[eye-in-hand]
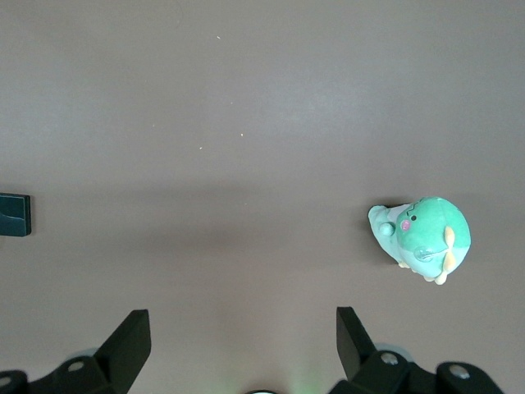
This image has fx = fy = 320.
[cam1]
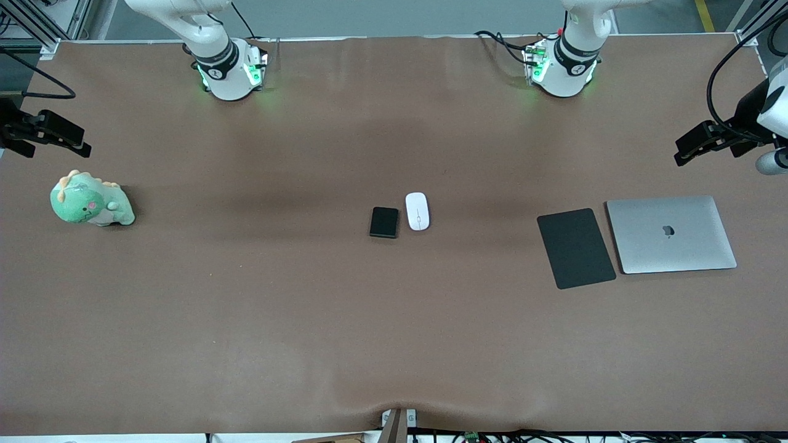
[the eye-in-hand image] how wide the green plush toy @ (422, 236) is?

Something like 140 millimeters.

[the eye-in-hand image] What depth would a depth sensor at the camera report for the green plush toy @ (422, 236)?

Roughly 462 millimeters from the viewpoint.

